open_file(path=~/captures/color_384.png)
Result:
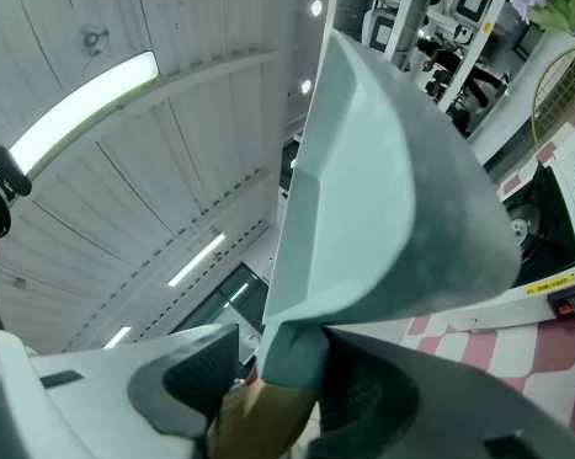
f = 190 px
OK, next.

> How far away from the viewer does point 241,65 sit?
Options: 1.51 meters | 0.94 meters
1.51 meters
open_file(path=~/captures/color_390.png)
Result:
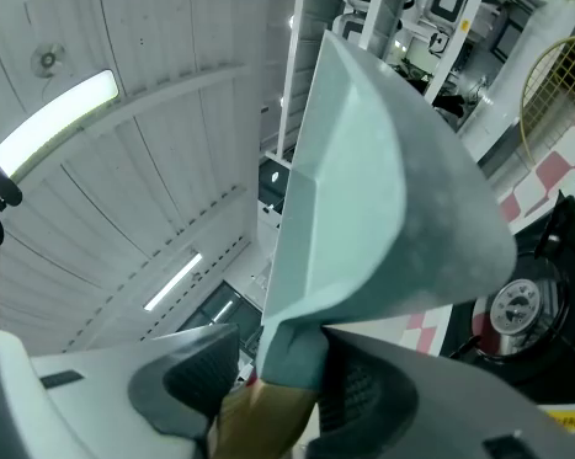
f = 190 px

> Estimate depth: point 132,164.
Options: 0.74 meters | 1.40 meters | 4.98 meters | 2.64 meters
1.40 meters
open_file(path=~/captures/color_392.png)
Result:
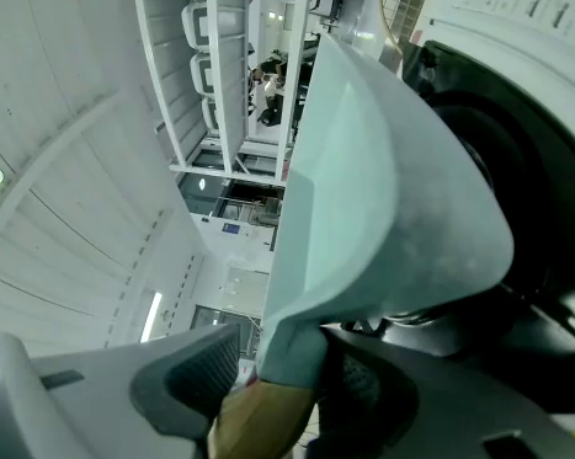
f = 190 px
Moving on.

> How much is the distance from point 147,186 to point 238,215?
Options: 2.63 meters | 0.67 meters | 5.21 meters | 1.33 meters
2.63 meters
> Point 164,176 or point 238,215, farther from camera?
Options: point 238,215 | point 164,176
point 238,215
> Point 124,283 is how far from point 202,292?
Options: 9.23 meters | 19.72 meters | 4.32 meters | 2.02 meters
2.02 meters
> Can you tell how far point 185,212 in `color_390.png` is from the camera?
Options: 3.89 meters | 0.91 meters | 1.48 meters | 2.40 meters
2.40 meters
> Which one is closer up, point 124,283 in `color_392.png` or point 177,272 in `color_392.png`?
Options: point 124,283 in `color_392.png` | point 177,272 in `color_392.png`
point 124,283 in `color_392.png`
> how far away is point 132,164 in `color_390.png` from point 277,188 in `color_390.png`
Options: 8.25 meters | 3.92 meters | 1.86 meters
3.92 meters
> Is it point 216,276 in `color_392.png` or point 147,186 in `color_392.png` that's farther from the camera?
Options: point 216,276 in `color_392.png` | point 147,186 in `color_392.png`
point 216,276 in `color_392.png`
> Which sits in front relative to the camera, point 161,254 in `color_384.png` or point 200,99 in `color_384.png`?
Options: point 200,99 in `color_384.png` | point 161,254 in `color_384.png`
point 200,99 in `color_384.png`
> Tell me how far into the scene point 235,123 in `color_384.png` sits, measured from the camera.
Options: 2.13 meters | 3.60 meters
2.13 meters
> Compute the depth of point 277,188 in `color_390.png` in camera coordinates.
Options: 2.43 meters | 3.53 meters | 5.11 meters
5.11 meters
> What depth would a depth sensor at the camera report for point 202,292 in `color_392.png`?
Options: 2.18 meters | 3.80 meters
3.80 meters
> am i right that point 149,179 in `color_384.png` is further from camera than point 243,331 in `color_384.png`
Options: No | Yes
No
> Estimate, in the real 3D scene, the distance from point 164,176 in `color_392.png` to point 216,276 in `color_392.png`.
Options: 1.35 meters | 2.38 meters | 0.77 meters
2.38 meters
